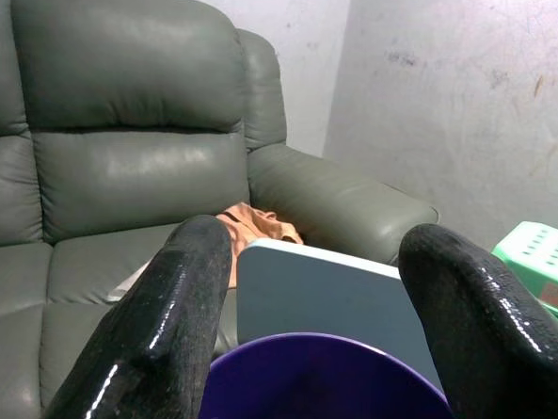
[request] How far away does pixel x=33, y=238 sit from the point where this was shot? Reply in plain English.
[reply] Approximately 89.0 cm.
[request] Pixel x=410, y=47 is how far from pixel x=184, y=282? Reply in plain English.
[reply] It comes to 137.3 cm.
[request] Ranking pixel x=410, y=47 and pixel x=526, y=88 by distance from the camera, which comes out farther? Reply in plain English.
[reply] Pixel x=410, y=47 is more distant.
